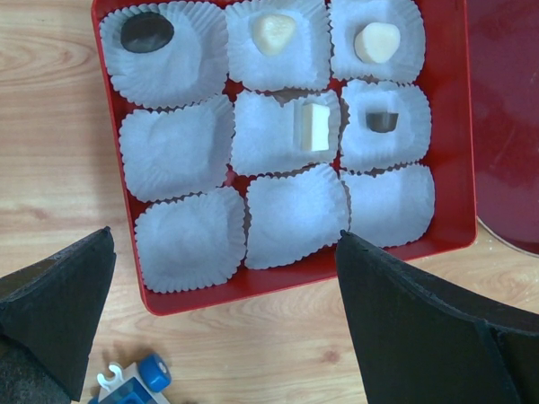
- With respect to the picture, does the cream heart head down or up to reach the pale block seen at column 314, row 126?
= down
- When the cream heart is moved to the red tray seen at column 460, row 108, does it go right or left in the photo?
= right
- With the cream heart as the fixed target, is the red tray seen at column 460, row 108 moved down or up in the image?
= up
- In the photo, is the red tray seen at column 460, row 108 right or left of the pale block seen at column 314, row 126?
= right
